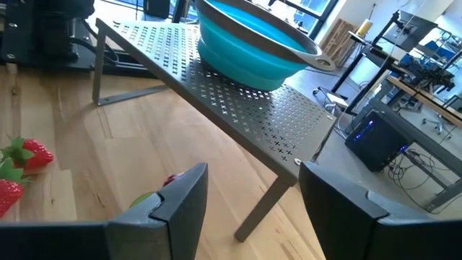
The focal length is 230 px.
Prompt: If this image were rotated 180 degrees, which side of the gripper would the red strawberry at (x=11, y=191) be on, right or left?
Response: right

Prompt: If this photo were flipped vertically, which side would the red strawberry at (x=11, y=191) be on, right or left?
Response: left

